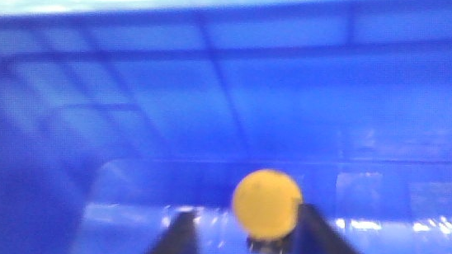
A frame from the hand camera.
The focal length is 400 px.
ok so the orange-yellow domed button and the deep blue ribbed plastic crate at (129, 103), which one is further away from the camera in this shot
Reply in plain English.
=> Given the orange-yellow domed button and the deep blue ribbed plastic crate at (129, 103), the farther one from the lens is the deep blue ribbed plastic crate.
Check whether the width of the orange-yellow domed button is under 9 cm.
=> Yep
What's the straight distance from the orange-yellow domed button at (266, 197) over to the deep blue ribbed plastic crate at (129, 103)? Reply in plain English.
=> The vector from the orange-yellow domed button at (266, 197) to the deep blue ribbed plastic crate at (129, 103) has a length of 10.3 cm.
